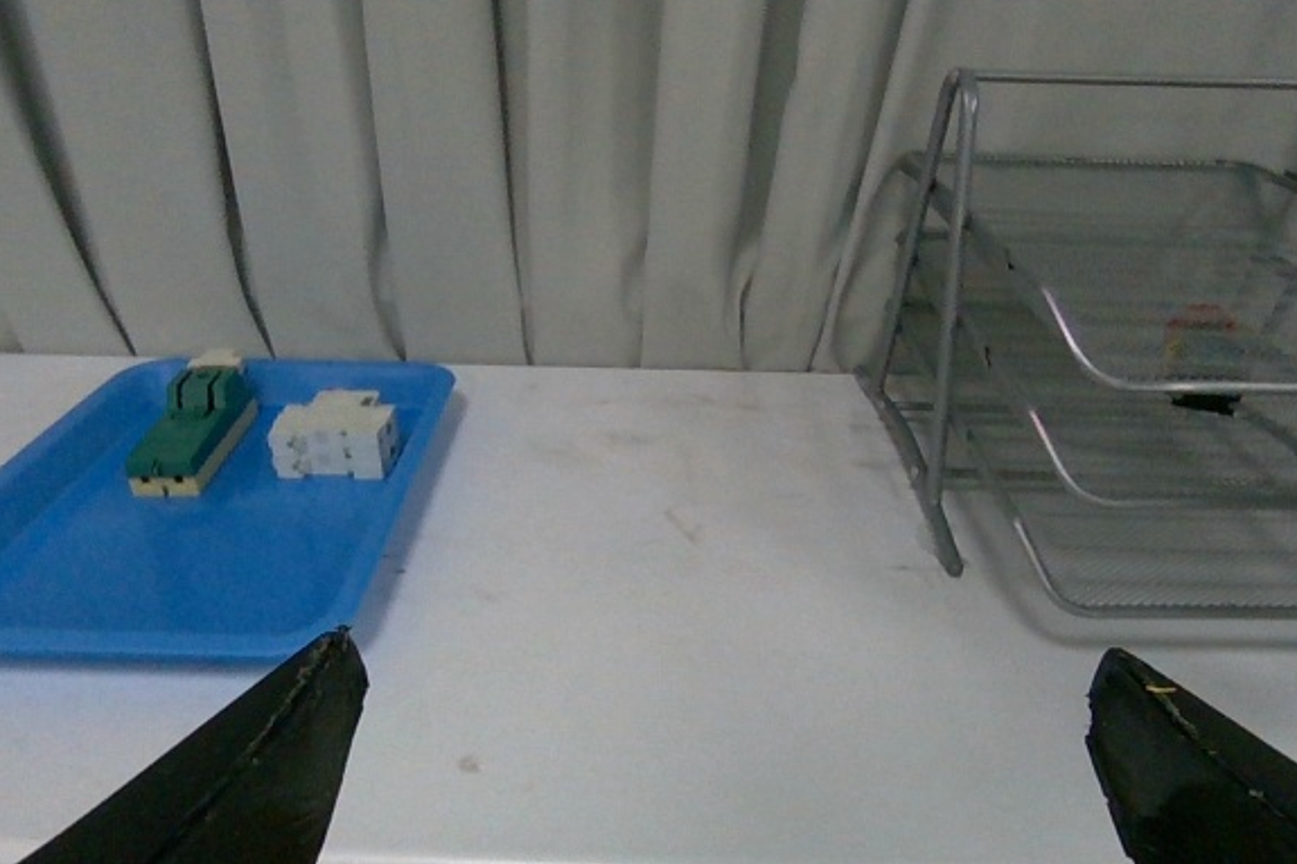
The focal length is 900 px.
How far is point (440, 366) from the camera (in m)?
0.770
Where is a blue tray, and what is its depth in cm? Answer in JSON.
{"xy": [46, 571], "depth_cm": 53.0}
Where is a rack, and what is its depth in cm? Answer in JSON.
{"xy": [973, 328], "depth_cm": 53.7}
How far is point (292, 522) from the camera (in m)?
0.574
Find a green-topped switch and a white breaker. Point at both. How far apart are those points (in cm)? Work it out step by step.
Green-topped switch: at (190, 427), depth ≈ 61.5 cm
White breaker: at (332, 438), depth ≈ 60.1 cm
Gap in the image plane ≈ 10.3 cm
Depth gap = 61.5 − 60.1 = 1.4 cm
Straight-line distance = √(gap in the image plane² + depth gap²) = √(10.3² + 1.4²) = 10.4 cm
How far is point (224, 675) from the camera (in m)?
0.459
